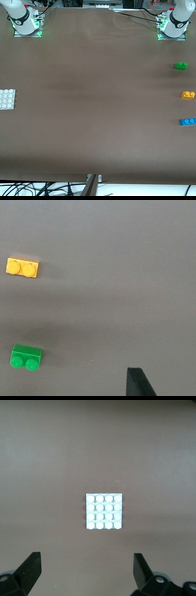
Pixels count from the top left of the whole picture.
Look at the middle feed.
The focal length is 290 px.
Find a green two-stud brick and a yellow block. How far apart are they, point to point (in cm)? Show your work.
Green two-stud brick: at (27, 358), depth ≈ 61.2 cm
Yellow block: at (22, 267), depth ≈ 58.0 cm
Difference across the image ≈ 19.3 cm
Depth difference = 61.2 − 58.0 = 3.2 cm
Distance = √(difference across the image² + depth difference²) = √(19.3² + 3.2²) = 19.6 cm
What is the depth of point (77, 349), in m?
0.653
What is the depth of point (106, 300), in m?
0.636
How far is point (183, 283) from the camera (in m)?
0.631
